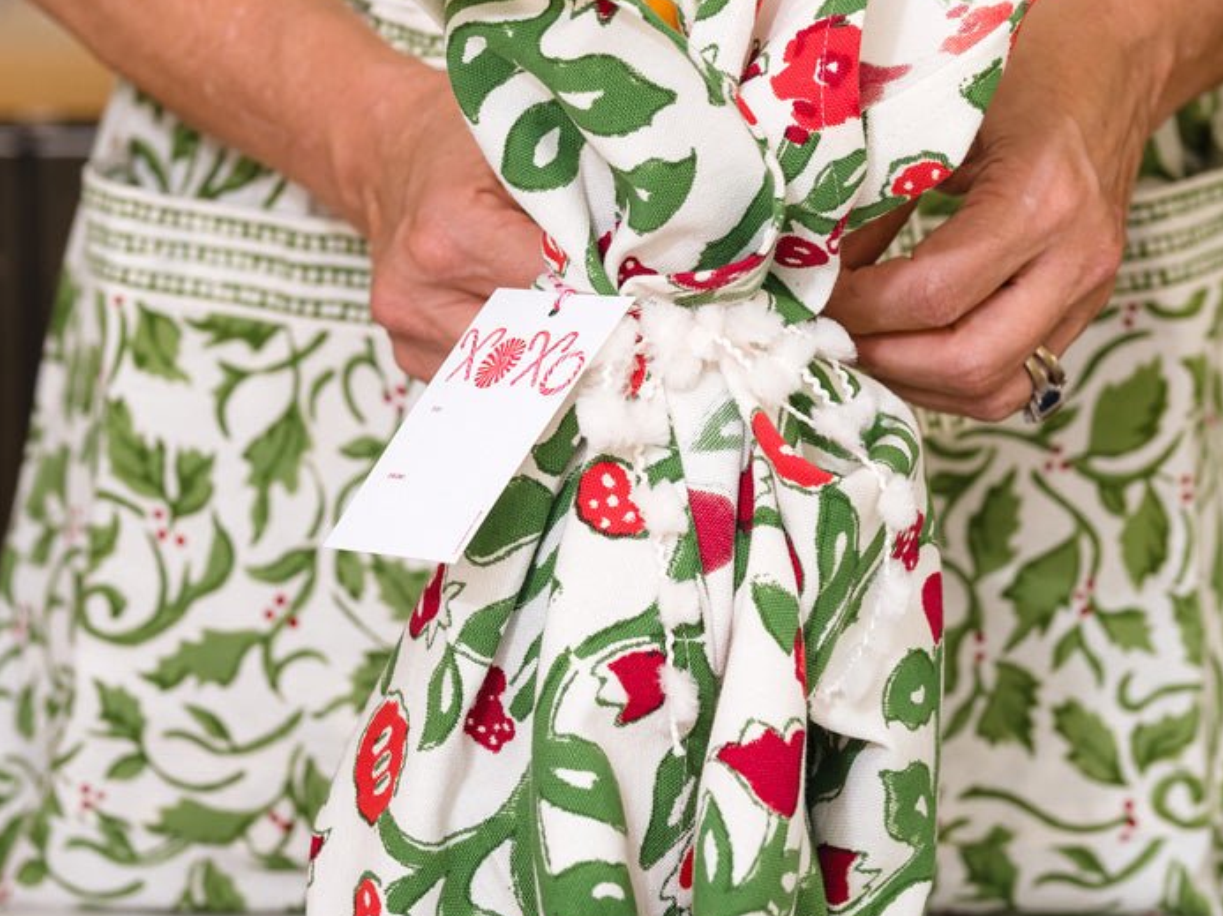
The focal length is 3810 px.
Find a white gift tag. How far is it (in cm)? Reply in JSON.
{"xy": [475, 422], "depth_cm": 92.7}
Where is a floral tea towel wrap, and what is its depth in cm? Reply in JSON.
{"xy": [675, 583], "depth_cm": 91.2}
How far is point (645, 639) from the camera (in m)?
0.908
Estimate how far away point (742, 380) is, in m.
0.924
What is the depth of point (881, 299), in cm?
99.2
